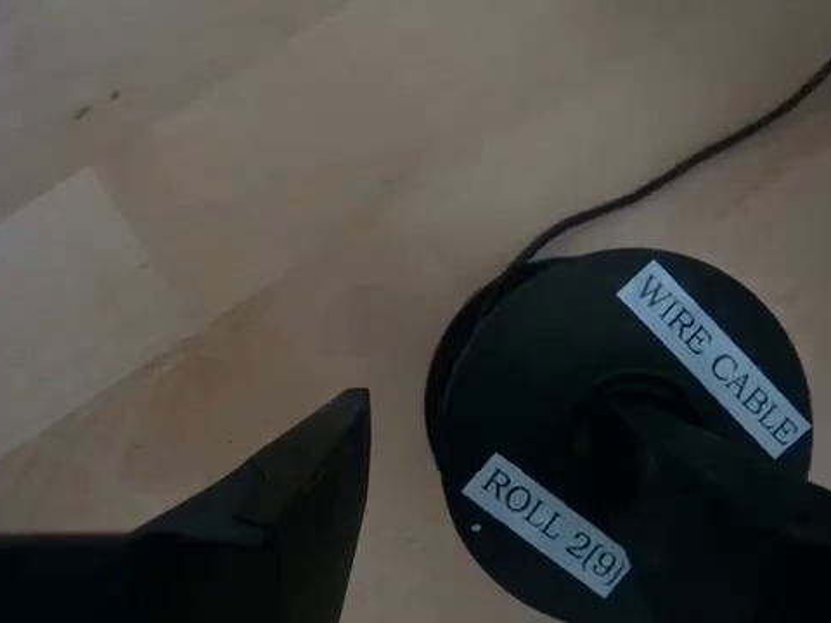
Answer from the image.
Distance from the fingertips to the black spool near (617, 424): 0.03 m.
